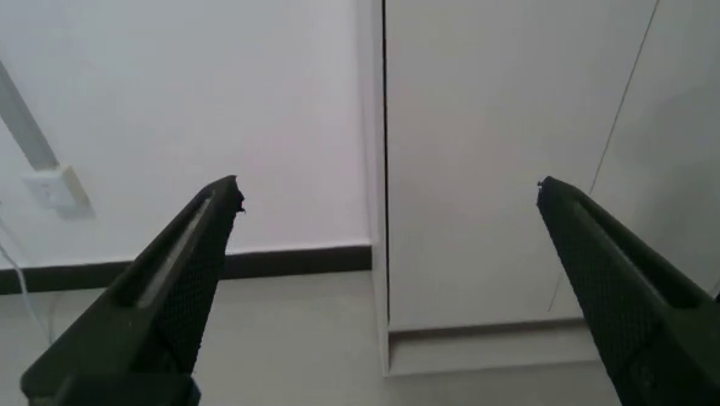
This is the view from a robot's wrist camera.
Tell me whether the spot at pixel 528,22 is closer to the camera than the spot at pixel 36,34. yes
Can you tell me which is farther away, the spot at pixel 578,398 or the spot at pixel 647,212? the spot at pixel 578,398
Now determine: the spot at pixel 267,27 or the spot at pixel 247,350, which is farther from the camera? the spot at pixel 247,350
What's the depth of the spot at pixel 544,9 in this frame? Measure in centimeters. about 31.3 centimetres
